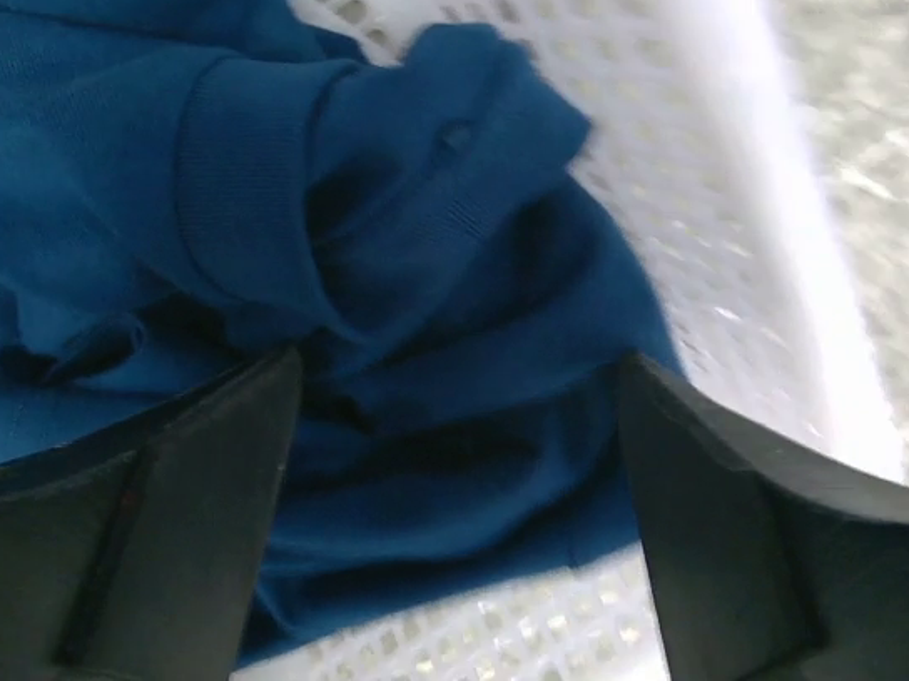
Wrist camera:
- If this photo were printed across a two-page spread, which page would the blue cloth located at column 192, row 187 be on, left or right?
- left
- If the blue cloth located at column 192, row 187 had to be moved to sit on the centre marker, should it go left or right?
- right
